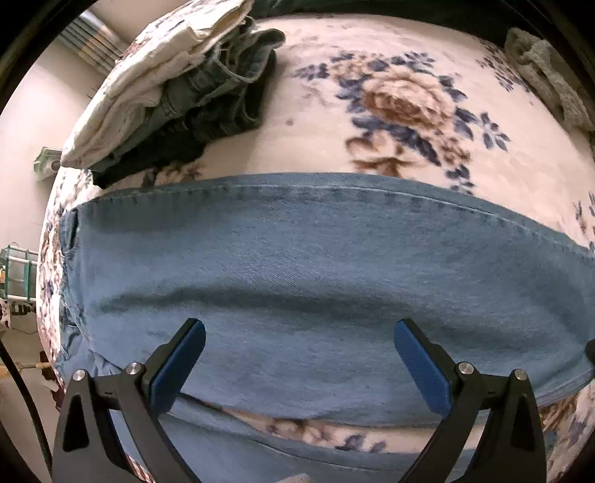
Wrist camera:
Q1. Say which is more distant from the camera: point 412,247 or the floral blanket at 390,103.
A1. The floral blanket at 390,103

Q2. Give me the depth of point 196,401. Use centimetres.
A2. 15.6 cm

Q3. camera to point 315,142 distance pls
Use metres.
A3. 0.166 m

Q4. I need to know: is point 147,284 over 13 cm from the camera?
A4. Yes

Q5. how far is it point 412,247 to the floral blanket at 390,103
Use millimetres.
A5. 129 mm

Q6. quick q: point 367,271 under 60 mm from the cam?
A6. No

